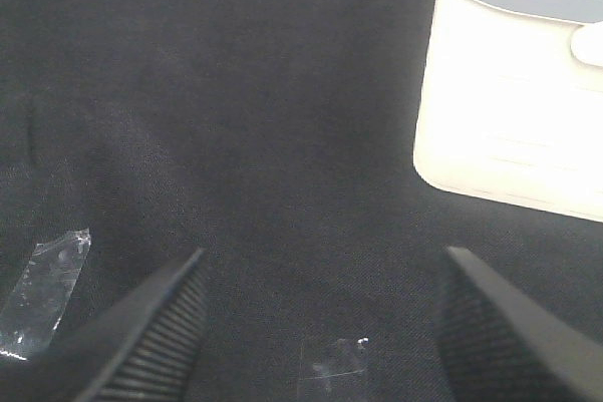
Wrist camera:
Ignoring left-right and up-down, how far ahead of the fingers along the tool axis is the white container at (542, 101)? (in millimeters)
207
Tell me whether the white container at (542, 101) sits left of the fingers.
Nope
